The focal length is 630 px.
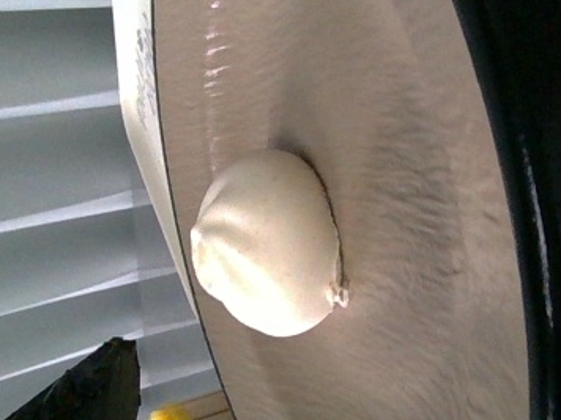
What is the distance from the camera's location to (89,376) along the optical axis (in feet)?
0.282

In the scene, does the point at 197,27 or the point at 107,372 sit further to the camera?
the point at 197,27

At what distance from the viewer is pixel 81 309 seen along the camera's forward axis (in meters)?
0.935

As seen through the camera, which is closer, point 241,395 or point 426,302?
point 426,302

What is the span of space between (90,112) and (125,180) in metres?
0.091

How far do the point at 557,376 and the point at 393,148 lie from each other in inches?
3.11

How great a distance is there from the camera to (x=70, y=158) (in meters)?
0.762

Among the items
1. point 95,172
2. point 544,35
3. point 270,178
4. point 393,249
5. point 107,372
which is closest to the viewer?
point 107,372

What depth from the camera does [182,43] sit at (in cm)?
23.6

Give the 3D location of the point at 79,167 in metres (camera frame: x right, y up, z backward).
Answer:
(-0.238, 0.050, -0.766)

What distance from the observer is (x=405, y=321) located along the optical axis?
157 mm

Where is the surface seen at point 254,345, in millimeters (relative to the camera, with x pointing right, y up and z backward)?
(-10, -52, -241)

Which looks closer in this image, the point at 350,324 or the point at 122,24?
the point at 350,324

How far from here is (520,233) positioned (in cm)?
7.2

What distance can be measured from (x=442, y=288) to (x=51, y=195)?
68.9cm

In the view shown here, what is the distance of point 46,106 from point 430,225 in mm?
610

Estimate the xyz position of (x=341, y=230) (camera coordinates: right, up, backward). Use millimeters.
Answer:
(18, -6, -182)

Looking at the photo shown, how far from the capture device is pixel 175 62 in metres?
0.245

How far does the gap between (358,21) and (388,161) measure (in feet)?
0.111

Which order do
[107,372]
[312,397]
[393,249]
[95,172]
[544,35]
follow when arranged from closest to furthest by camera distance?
1. [107,372]
2. [544,35]
3. [393,249]
4. [312,397]
5. [95,172]

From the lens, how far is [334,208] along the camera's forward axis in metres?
0.182

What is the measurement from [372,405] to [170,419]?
0.201m

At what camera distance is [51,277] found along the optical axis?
854 mm
